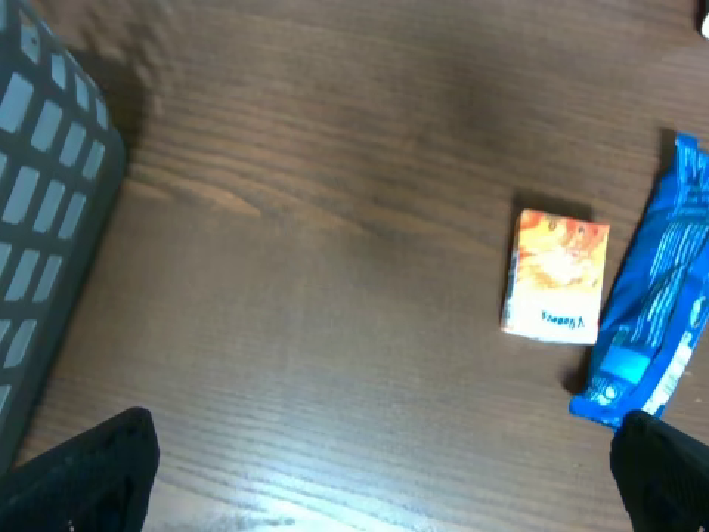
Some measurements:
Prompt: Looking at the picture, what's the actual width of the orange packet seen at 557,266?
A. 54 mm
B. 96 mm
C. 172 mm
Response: A

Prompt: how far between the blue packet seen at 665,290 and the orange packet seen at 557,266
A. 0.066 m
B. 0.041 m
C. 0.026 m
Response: A

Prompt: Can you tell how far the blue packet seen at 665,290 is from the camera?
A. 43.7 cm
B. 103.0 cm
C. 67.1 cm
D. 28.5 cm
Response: D

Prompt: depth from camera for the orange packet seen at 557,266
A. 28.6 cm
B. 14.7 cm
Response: A

